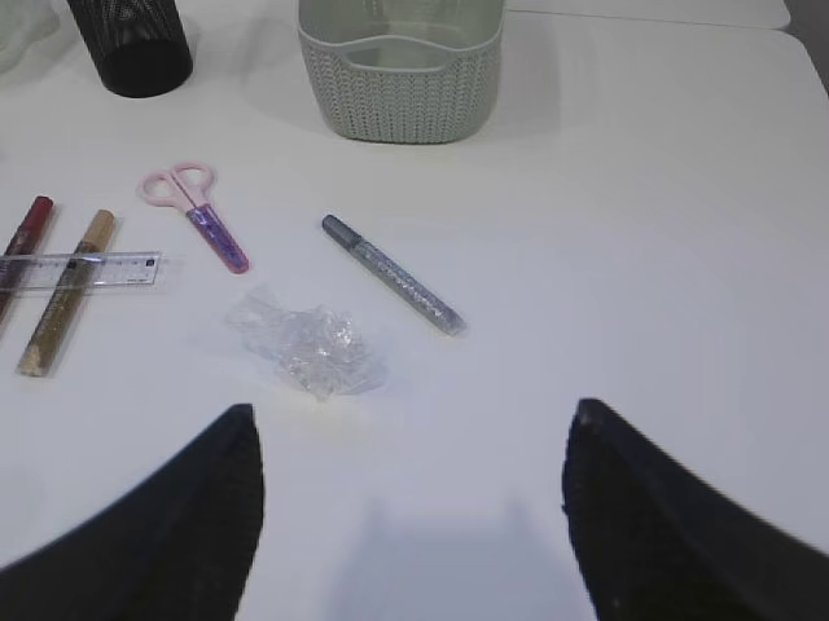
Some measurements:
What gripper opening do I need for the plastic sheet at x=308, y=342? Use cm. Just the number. 5.1
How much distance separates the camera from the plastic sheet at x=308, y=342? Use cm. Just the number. 40.0
